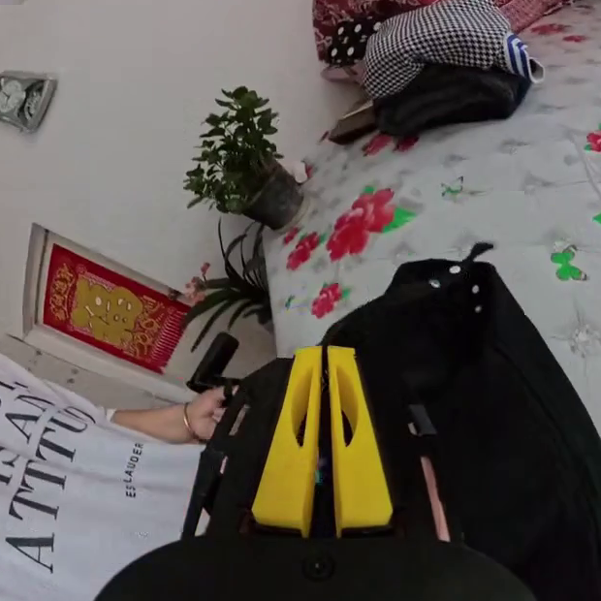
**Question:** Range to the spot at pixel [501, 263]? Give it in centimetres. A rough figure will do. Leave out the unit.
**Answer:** 34

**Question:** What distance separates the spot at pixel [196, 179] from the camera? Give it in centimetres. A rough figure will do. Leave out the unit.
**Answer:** 94

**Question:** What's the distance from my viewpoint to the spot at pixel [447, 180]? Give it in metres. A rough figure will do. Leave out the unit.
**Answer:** 0.53

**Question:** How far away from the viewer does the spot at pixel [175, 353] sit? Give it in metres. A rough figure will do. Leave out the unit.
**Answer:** 2.42

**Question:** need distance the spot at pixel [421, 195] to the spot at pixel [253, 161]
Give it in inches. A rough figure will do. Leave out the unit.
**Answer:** 27

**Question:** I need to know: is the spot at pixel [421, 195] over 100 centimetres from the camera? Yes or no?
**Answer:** no

